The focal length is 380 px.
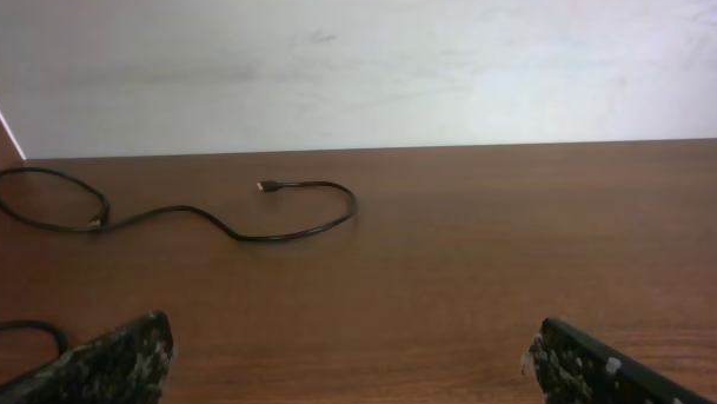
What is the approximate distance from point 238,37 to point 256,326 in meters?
0.418

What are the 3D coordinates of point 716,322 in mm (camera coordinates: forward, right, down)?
(304, 289, 97)

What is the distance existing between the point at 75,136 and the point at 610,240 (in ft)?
2.527

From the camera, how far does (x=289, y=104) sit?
0.592 m

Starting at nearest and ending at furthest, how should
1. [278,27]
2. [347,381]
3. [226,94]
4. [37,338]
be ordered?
[347,381] < [37,338] < [278,27] < [226,94]

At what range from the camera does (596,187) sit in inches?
19.41

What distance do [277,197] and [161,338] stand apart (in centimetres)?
41.3

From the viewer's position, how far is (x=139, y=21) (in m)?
0.533

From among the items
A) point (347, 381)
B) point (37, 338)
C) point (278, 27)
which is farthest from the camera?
point (278, 27)

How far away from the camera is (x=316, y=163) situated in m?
0.583

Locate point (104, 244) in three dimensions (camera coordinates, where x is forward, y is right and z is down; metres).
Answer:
(0.421, -0.281, 0.047)

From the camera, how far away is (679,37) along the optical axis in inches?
21.39

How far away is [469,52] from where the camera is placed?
0.555 metres

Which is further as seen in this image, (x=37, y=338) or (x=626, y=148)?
(x=626, y=148)

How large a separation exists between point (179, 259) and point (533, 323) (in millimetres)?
339

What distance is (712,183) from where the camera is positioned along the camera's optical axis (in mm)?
496

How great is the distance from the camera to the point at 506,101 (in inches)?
23.27

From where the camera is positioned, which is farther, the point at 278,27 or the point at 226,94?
the point at 226,94

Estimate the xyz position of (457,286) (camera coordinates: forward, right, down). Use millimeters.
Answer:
(348, 90, 77)

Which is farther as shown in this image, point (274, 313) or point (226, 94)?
point (226, 94)

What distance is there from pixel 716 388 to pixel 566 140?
17.43 inches

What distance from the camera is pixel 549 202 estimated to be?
468mm

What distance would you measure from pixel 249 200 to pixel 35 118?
0.407 metres
